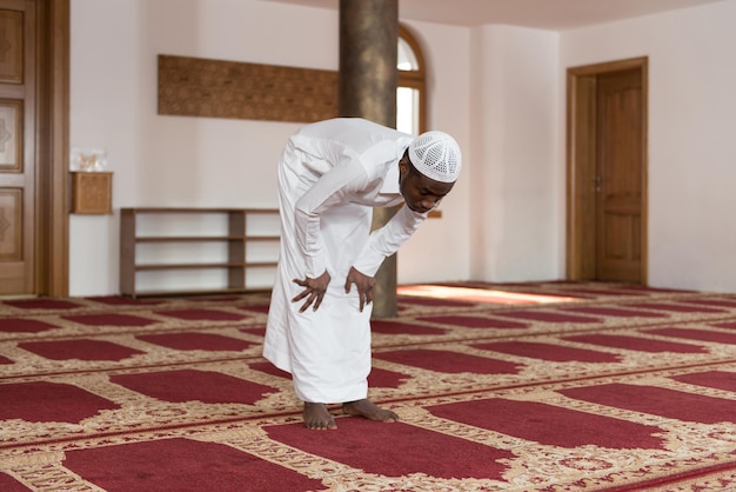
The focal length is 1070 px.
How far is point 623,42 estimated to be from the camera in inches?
425

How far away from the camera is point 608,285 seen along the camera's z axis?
1080cm

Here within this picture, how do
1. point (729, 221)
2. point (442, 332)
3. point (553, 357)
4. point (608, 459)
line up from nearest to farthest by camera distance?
point (608, 459), point (553, 357), point (442, 332), point (729, 221)

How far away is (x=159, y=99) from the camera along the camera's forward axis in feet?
30.4

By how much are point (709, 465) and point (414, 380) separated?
1.76 meters

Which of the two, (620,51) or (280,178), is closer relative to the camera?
(280,178)

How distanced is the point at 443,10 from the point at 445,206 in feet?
6.72

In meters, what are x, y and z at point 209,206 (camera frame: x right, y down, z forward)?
(-1.41, -0.35, 9.56)

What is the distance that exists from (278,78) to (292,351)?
661 centimetres

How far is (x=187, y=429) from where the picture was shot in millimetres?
3531

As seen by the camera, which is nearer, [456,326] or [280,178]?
[280,178]

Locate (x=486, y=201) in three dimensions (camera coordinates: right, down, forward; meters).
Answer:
(1.24, -0.46, 11.23)

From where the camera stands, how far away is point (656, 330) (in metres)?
6.64

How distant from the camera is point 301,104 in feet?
32.9

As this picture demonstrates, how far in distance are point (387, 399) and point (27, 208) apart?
18.7 ft

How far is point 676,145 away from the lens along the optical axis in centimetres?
1027

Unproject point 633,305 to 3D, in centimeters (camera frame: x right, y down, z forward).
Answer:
(208, 47, 838)

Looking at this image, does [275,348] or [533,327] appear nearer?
[275,348]

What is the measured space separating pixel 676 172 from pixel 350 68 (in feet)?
15.1

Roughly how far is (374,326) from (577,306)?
87.1 inches

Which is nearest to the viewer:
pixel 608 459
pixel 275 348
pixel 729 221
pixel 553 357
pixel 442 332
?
pixel 608 459

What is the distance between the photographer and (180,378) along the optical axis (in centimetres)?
461

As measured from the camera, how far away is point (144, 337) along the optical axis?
6129mm
